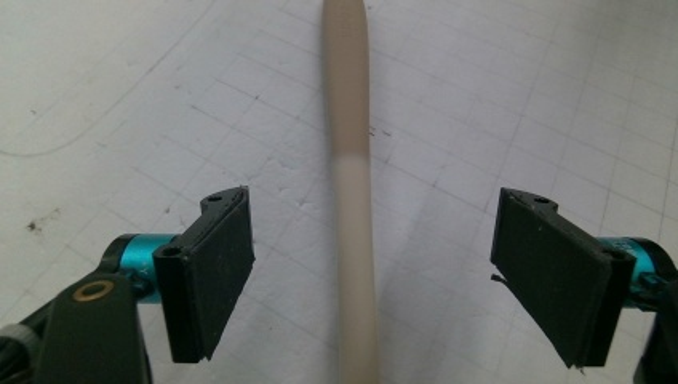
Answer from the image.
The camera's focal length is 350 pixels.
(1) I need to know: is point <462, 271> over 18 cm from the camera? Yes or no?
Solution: No
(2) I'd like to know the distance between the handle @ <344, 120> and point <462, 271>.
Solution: 8.2 cm
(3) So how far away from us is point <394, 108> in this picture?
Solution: 17.2 cm
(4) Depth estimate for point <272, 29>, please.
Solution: 19.0 cm
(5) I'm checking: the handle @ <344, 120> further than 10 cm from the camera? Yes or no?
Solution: Yes
